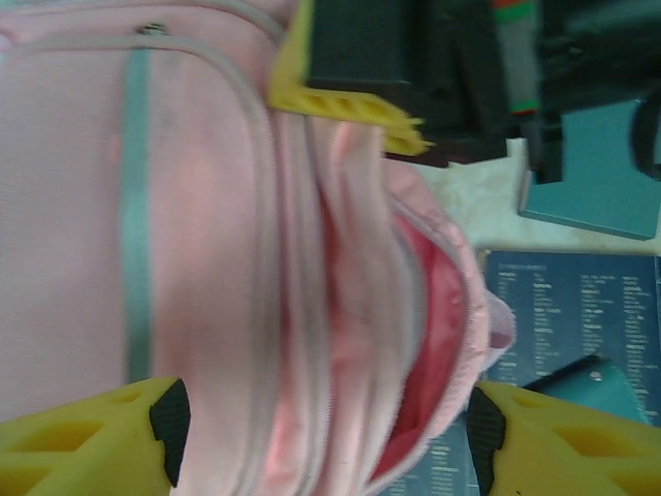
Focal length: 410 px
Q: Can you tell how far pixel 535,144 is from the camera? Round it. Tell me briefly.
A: Close to 0.13m.
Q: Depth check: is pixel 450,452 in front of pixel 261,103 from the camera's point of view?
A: No
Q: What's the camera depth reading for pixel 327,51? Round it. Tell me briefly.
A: It's 0.12m away.
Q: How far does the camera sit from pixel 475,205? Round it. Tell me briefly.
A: Close to 0.32m.
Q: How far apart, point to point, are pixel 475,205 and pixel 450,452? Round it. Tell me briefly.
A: That's roughly 0.18m.
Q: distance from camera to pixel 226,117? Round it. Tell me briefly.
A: Its depth is about 0.15m.
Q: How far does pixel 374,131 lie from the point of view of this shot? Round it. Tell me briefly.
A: 0.14m from the camera.
